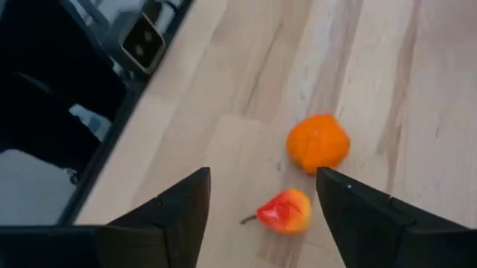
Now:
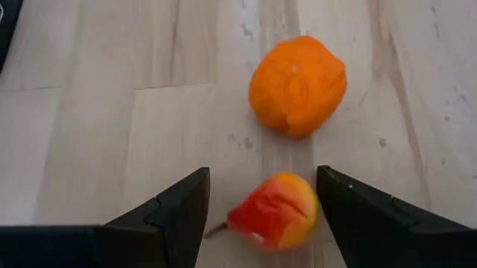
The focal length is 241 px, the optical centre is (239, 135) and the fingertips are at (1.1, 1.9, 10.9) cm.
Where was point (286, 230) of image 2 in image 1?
[291, 222]
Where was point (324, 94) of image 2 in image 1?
[328, 154]
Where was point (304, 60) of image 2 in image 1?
[323, 130]
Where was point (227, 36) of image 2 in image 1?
[289, 95]
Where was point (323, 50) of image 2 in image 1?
[336, 128]
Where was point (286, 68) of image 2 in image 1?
[311, 132]
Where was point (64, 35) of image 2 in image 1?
[189, 70]
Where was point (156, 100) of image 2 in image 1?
[231, 124]
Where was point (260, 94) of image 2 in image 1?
[292, 141]
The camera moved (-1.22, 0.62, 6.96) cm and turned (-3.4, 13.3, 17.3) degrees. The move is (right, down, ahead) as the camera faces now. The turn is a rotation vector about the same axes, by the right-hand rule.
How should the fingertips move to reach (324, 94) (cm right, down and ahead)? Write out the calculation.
Same point in image 1: (328, 154)
Lens distortion: small
Without the rotation = (328, 154) rotated by (3.4, -13.3, -17.3) degrees = (269, 121)
Parallax in x = 269 - 324 = -55 px
Pixels from centre = 269 - 239 = 30 px
Depth = (focal length · move right - pixels from centre · move ahead) / parallax = (241 · (-1.22) - 30 · 6.96) / (-55) = (-294.02 - 208.8) / (-55) = -502.82 / (-55) = 9.1 cm
Right of the camera = (x - centre x) · depth / focal length = (324 - 239) · 9.1 / 241 = 3.2 cm
Down from the camera = (y - centre y) · depth / focal length = (94 - 135) · 9.1 / 241 = -1.5 cm
Offset = (right, down, depth) - fingertips = (3.2, -1.5, 9.1) - (1.1, 1.9, 10.9) = (2.1, -3.4, -1.8) cm
If I closed now, would that point be between the fingertips? no
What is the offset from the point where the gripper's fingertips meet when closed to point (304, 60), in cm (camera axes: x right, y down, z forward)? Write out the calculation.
Same point in image 1: (323, 130)
Lens distortion: small
Without the rotation = (323, 130) rotated by (3.4, -13.3, -17.3) degrees = (258, 101)
Parallax in x = 258 - 304 = -46 px
Pixels from centre = 258 - 239 = 19 px
Depth = (focal length · move right - pixels from centre · move ahead) / parallax = (241 · (-1.22) - 19 · 6.96) / (-46) = (-294.02 - 132.24) / (-46) = -426.26 / (-46) = 9.3 cm
Right of the camera = (x - centre x) · depth / focal length = (304 - 239) · 9.3 / 241 = 2.5 cm
Down from the camera = (y - centre y) · depth / focal length = (60 - 135) · 9.3 / 241 = -2.9 cm
Offset = (right, down, depth) - fingertips = (2.5, -2.9, 9.3) - (1.1, 1.9, 10.9) = (1.4, -4.8, -1.6) cm
If I closed now, would that point be between the fingertips? no
